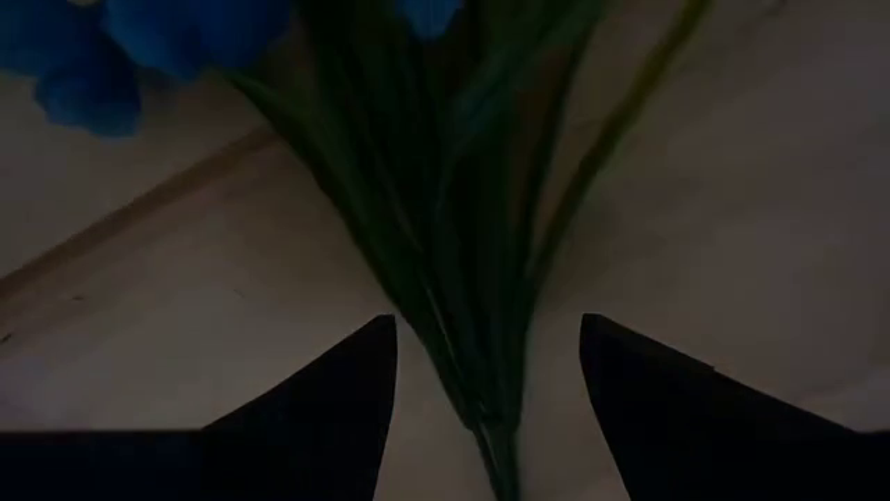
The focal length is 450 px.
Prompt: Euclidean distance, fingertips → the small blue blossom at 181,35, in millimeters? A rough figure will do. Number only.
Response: 84

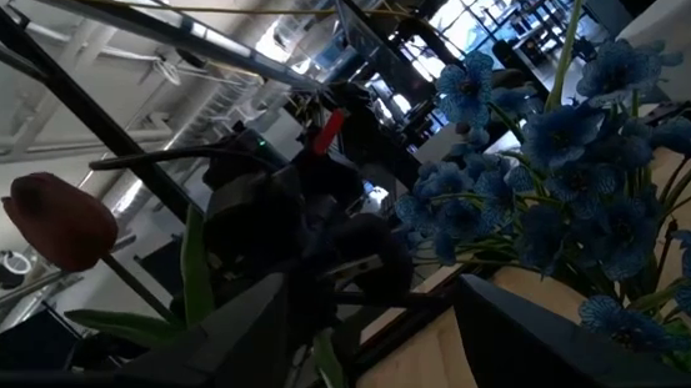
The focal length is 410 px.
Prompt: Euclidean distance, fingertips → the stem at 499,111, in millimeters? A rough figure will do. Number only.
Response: 141

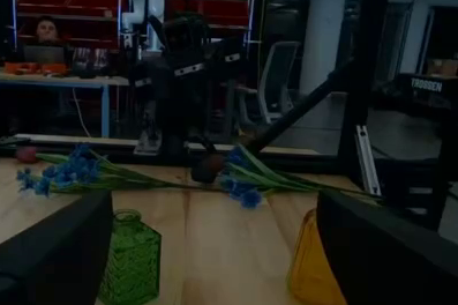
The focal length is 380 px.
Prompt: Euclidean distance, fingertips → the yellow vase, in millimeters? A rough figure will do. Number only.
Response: 313

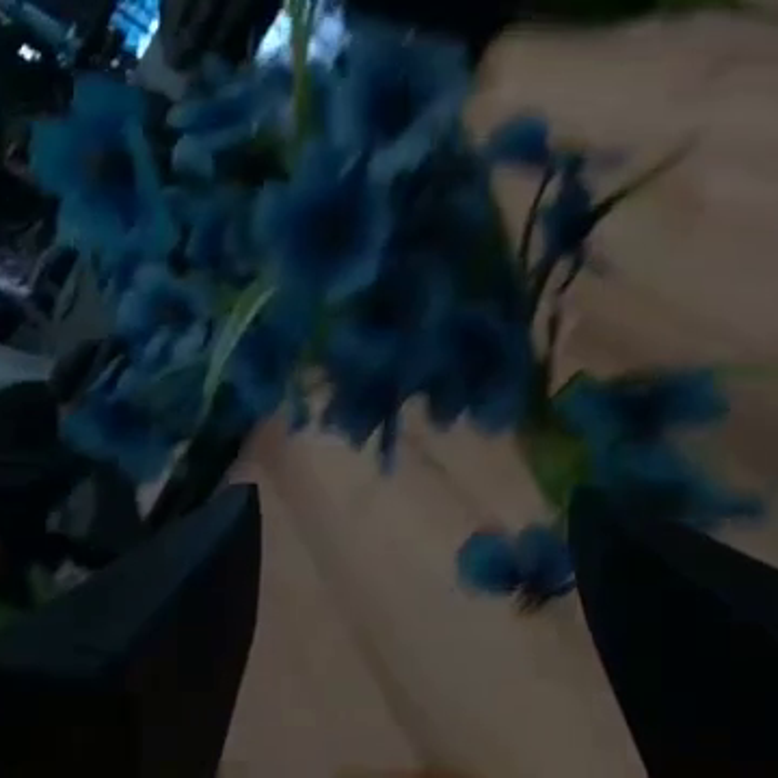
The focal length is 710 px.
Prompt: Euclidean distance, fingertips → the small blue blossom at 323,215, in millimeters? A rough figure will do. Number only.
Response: 81

